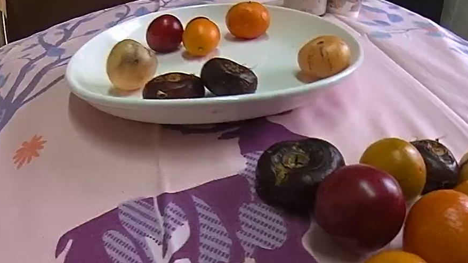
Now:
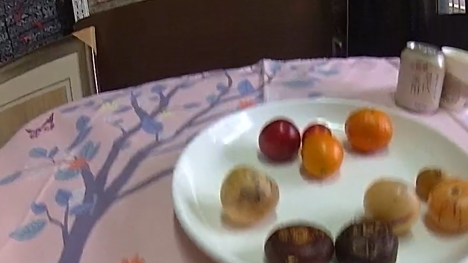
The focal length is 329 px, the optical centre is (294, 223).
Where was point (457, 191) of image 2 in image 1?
[322, 42]
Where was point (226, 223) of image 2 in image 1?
[113, 93]
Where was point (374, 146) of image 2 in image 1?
[253, 32]
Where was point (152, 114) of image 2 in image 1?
[57, 44]
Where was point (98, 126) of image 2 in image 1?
[8, 63]
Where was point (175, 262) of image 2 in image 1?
[67, 131]
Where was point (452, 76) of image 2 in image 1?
out of view
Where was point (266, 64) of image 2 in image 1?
out of view
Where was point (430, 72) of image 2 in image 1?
out of view
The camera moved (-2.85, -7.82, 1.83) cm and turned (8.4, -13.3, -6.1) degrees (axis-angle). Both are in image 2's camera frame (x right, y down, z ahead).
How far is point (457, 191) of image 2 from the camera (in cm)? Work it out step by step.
In image 1: (322, 42)
Lens distortion: too large to triangulate
Depth ≈ 21.8 cm
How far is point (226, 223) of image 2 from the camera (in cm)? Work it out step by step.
In image 1: (113, 93)
Lens distortion: too large to triangulate
Depth ≈ 23.5 cm
